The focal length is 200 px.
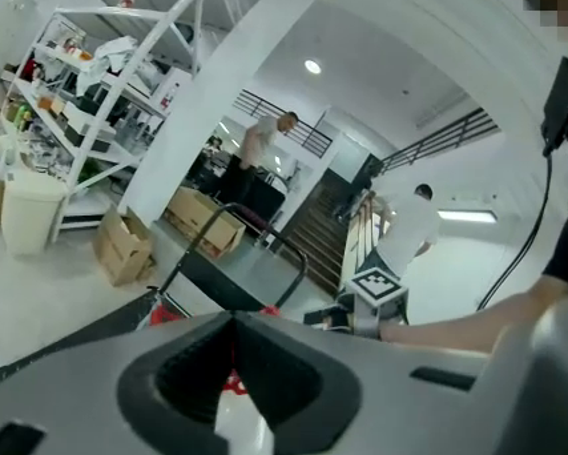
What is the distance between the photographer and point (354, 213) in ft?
17.562

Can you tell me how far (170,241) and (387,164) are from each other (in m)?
5.934

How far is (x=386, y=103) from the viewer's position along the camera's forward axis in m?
5.707

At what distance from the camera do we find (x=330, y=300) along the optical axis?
2994 millimetres

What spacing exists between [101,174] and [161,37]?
3.186 ft

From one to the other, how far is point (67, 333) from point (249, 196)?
243.1 cm

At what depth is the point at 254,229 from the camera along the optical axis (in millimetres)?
2742

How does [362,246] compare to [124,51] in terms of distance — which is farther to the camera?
[362,246]

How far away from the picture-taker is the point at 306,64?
5.470 meters

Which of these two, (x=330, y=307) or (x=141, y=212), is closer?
(x=330, y=307)

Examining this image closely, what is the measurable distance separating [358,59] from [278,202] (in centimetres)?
525.3

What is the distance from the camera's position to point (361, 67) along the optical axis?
4854 millimetres

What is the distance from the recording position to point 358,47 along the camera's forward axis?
4.214 m

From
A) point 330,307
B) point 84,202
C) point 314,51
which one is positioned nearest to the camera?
point 330,307

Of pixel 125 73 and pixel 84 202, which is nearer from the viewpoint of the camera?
pixel 125 73

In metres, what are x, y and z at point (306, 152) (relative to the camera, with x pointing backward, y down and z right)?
(-6.783, -2.582, 0.843)

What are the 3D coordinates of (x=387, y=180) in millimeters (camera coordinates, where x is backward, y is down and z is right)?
(-4630, -1073, 2484)

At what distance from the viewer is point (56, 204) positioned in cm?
58.7

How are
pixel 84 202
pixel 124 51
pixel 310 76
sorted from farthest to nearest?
1. pixel 310 76
2. pixel 84 202
3. pixel 124 51

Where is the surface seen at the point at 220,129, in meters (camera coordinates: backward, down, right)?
(-6.759, -3.720, -2.289)

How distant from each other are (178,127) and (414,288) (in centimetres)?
435.5

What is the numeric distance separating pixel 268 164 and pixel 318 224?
143.18 inches

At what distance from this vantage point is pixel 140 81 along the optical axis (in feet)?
2.524
